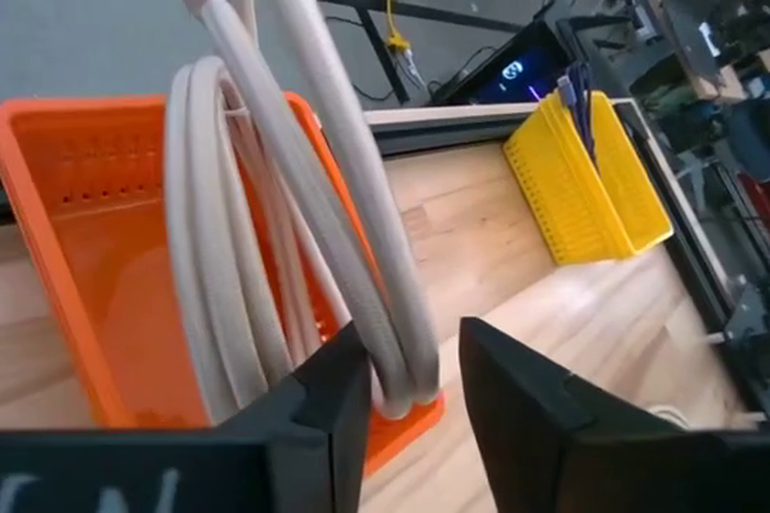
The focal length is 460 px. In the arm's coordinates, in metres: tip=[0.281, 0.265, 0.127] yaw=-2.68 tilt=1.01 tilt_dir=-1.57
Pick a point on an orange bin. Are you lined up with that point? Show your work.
Orange bin: at (74, 147)
Going straight down, the gripper lands at: (225, 424)
Offset right in the picture: about -0.086 m
Offset up in the picture: about 0.072 m
Picture right, in the arm's axes = (cos(yaw), sin(yaw)) = (cos(-2.68), sin(-2.68)) = (-0.895, -0.445)
Picture up, in the arm's axes = (-sin(yaw), cos(yaw)) = (0.445, -0.895)
Move = offset right * picture right + offset up * picture up = -0.086 * (-0.895, -0.445) + 0.072 * (0.445, -0.895) = (0.109, -0.026) m
Goal = tip + move = (0.281, 0.265) + (0.109, -0.026) = (0.390, 0.239) m
Distance to move = sqrt(0.109^2 + (-0.026)^2) = 0.112 m
Lined up (within 0.02 m)? 0.112 >= 0.02, so no
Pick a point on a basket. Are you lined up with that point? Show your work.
Basket: at (596, 205)
Going straight down, the gripper lands at: (225, 424)
Offset right in the picture: about 0.252 m
Offset up in the picture: about 0.186 m
Picture right, in the arm's axes = (cos(yaw), sin(yaw)) = (cos(-2.68), sin(-2.68)) = (-0.895, -0.445)
Picture up, in the arm's axes = (-sin(yaw), cos(yaw)) = (0.445, -0.895)
Move = offset right * picture right + offset up * picture up = 0.252 * (-0.895, -0.445) + 0.186 * (0.445, -0.895) = (-0.143, -0.279) m
Goal = tip + move = (0.281, 0.265) + (-0.143, -0.279) = (0.138, -0.014) m
Distance to move = sqrt((-0.143)^2 + (-0.279)^2) = 0.314 m
Lined up (within 0.02 m)? 0.314 >= 0.02, so no
